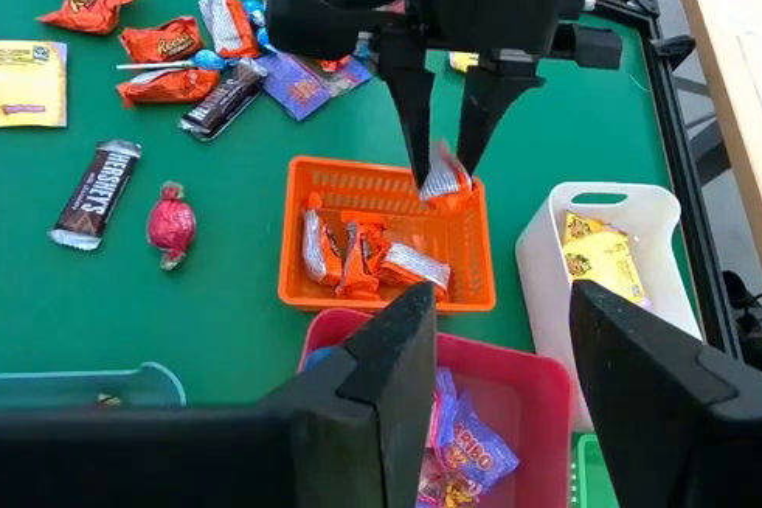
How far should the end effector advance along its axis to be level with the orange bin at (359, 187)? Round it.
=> 29cm
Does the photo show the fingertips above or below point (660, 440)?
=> above
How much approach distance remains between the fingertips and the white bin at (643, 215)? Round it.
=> 34cm
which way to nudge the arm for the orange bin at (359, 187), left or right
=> left
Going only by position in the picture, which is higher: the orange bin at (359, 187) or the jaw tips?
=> the orange bin at (359, 187)
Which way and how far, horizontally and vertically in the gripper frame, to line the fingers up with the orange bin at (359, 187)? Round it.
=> 9cm left / 6cm down
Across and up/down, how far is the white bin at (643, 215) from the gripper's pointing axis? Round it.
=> 16cm right / 10cm down
